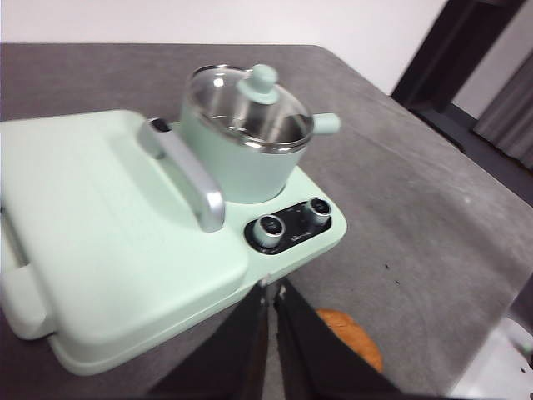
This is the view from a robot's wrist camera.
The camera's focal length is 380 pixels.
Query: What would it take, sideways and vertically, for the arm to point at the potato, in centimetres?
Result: Lining the jaws up with the potato requires a translation of 8cm right and 19cm down.
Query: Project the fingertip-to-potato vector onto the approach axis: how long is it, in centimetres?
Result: The forward distance from the fingertips along the gripper's axis to the potato is 21cm.
